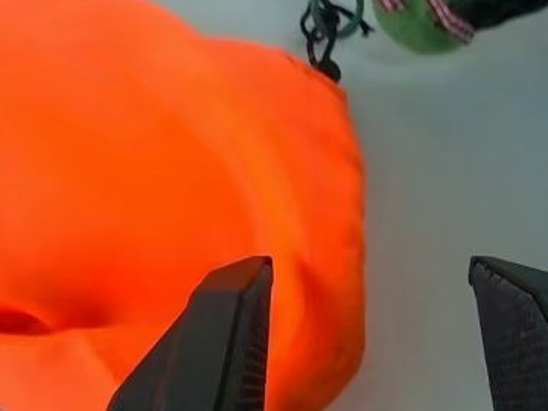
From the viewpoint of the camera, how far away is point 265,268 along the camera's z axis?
9.3 centimetres

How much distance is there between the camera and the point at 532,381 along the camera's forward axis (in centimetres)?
7.7

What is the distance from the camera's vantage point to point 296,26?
0.729 feet

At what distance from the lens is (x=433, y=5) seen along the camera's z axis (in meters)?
0.199

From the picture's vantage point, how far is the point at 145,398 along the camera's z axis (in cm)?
6.8

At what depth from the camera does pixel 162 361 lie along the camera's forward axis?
72mm

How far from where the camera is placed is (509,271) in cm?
9.0

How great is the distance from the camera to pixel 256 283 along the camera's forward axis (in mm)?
85

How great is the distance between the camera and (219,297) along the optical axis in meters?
0.080
